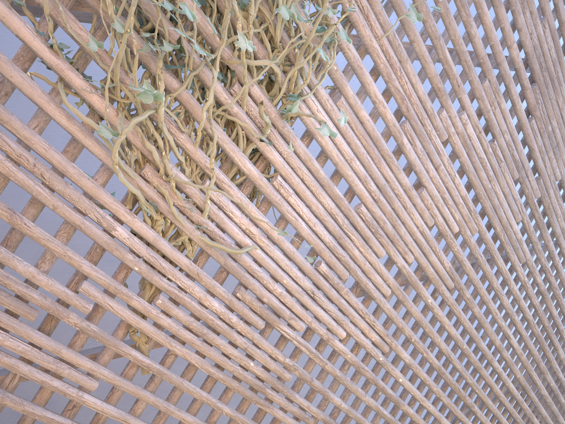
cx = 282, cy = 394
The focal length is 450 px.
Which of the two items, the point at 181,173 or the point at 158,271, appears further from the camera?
the point at 158,271

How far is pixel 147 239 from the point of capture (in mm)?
1129

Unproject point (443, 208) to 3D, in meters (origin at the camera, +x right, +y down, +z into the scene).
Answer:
(0.61, -0.70, 1.70)

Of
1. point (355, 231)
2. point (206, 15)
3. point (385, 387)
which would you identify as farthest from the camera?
point (385, 387)

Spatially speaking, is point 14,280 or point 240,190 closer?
point 14,280

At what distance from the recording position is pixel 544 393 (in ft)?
8.61

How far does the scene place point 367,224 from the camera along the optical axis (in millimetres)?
1521

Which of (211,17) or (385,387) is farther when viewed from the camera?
(385,387)

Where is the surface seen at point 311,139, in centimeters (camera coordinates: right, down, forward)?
(9, -77, 137)

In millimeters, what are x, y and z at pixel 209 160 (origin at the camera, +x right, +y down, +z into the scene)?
(-180, -580, 1128)

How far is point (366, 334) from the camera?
5.46 feet

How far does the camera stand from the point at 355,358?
1660 mm

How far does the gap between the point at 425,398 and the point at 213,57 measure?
4.76ft

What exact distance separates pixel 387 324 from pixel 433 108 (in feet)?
2.44

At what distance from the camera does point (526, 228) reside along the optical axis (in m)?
2.07

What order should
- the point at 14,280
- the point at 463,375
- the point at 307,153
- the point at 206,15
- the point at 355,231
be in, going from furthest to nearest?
1. the point at 463,375
2. the point at 355,231
3. the point at 307,153
4. the point at 206,15
5. the point at 14,280

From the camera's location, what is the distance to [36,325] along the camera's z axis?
233cm

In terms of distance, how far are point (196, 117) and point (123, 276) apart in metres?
0.43

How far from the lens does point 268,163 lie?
1311 mm

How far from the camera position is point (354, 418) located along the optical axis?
5.75 ft

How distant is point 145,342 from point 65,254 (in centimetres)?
29

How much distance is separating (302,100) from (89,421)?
2031 millimetres

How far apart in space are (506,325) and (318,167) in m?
1.32
